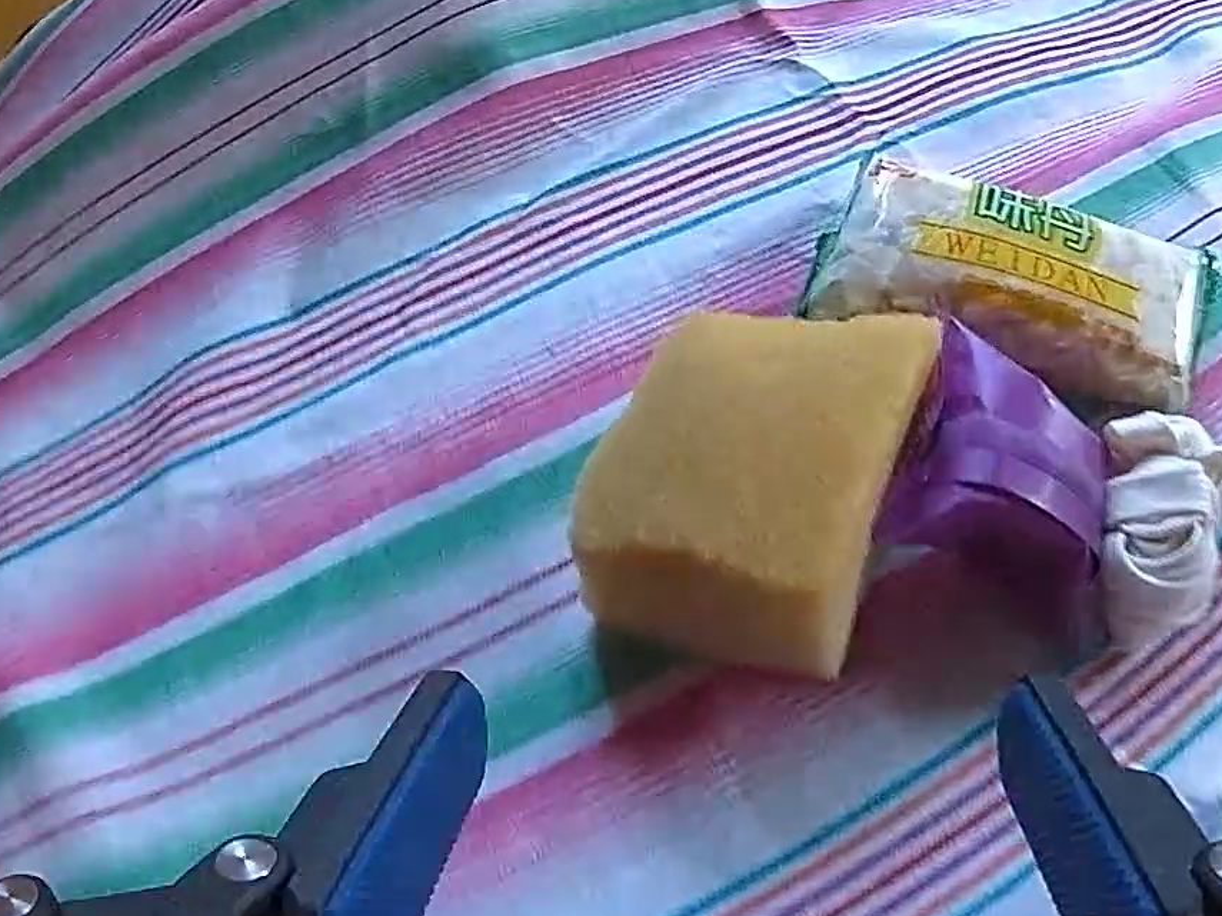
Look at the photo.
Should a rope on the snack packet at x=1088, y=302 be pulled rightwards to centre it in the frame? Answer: no
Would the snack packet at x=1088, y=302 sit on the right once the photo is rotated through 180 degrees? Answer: no
